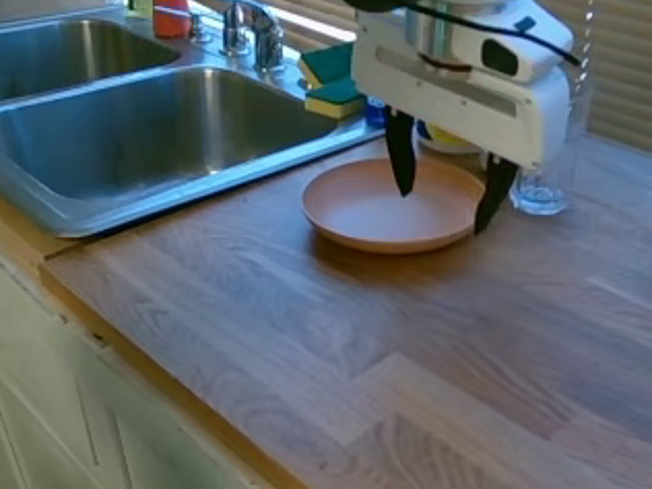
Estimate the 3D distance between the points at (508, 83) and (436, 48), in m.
0.061
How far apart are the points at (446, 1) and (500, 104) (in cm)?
9.3
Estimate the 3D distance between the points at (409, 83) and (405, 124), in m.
0.047
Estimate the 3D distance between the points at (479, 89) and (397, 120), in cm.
10.7
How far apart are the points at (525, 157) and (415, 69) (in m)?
0.120
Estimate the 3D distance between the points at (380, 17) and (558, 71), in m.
0.157
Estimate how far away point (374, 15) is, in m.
0.677
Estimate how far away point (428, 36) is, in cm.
61.3
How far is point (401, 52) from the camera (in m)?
0.677
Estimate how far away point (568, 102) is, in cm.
62.7
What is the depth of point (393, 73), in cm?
69.1
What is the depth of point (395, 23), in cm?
66.6
